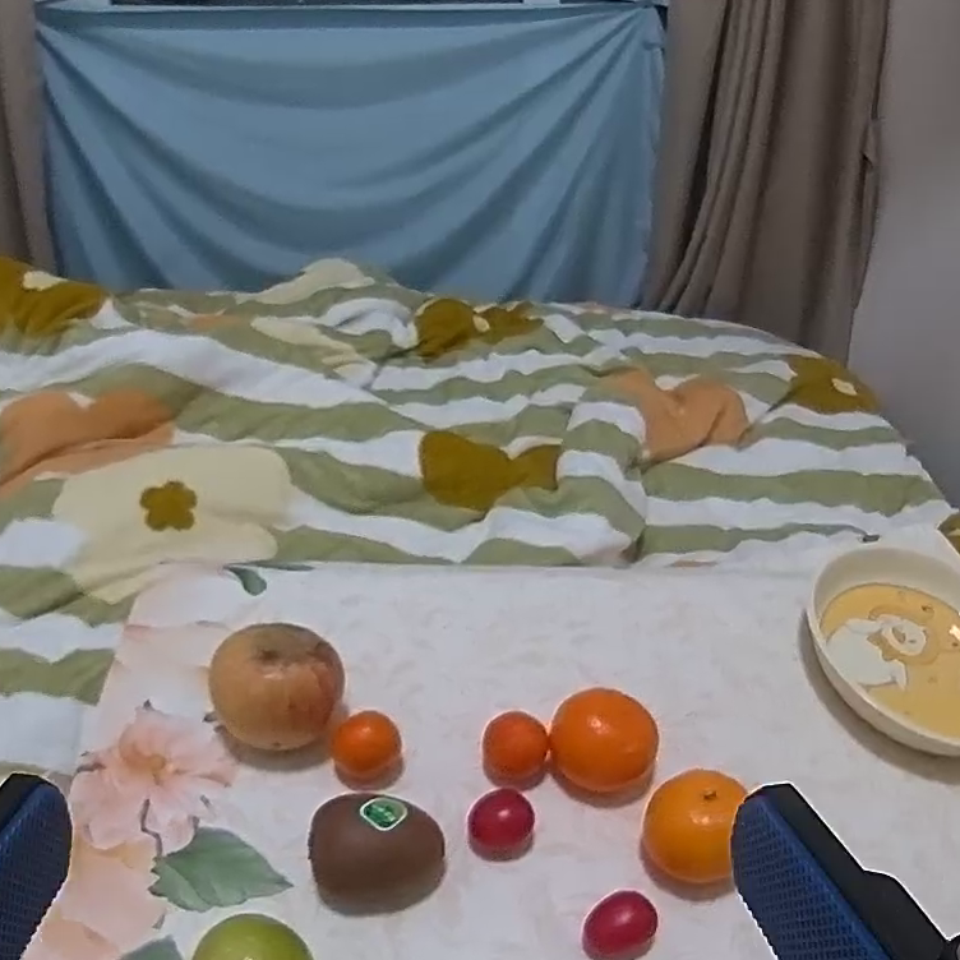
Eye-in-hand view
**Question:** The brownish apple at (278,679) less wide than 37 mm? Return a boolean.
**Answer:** False

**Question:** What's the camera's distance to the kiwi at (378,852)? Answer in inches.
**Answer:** The kiwi at (378,852) lies at roughly 13.2 in from the camera.

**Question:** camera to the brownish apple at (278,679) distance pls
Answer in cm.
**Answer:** The brownish apple at (278,679) has a depth from the camera of 38.8 cm.

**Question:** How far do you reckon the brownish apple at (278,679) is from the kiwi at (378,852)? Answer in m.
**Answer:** From the brownish apple at (278,679) to the kiwi at (378,852) it is 0.102 m.

